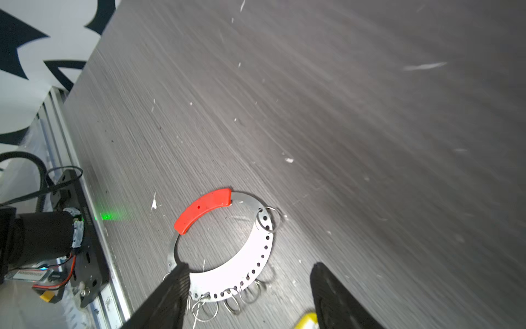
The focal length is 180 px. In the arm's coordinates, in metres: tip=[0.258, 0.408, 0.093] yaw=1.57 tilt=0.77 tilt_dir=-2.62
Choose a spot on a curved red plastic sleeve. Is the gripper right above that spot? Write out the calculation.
Curved red plastic sleeve: pixel (214, 200)
Going straight down, the gripper lands at: (287, 241)
Error right in the image ≈ -0.074 m
Error up in the image ≈ 0.034 m
Image right, in the arm's axes = (cos(yaw), sin(yaw)) = (cos(1.57), sin(1.57)) = (0.001, 1.000)
Image up, in the arm's axes = (-sin(yaw), cos(yaw)) = (-1.000, 0.001)
Move = error right × image right + error up × image up = -0.074 × (0.001, 1.000) + 0.034 × (-1.000, 0.001) = (-0.034, -0.074) m
Target = tip + move = (0.258, 0.408) + (-0.034, -0.074) = (0.224, 0.334) m
Length of the move = √((-0.034)² + (-0.074)²) = 0.081 m
Lined up (within 0.02 m)? 0.081 ≥ 0.02, so no
